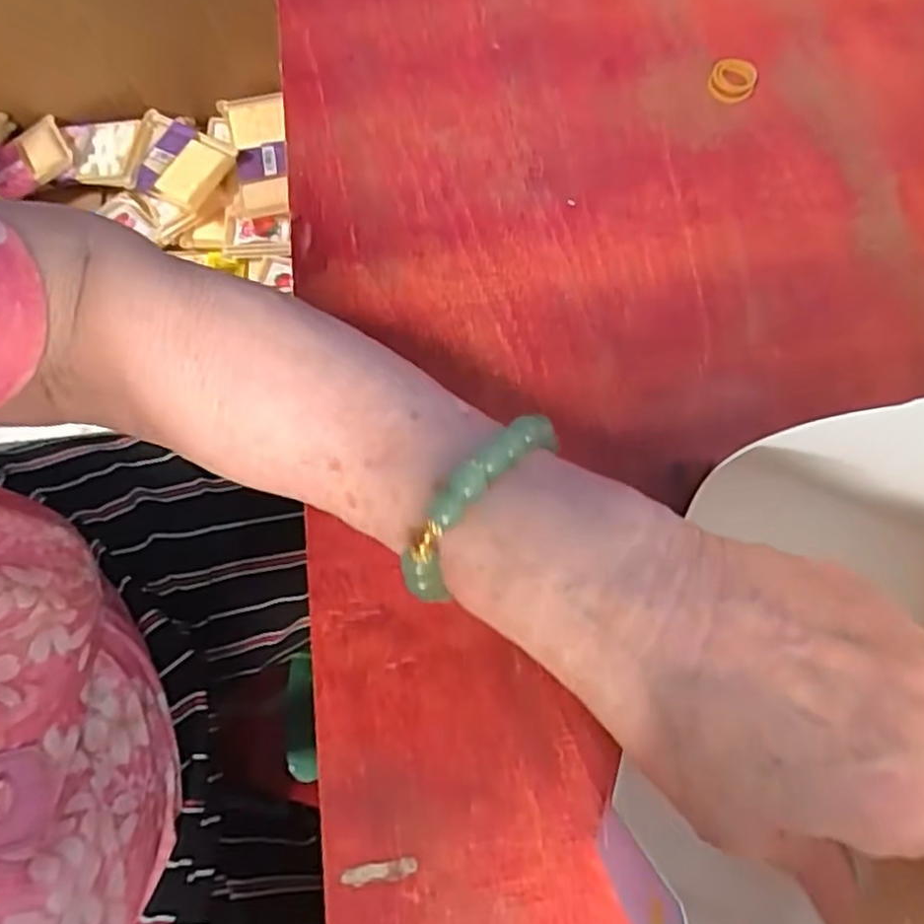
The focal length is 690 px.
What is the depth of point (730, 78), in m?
0.341
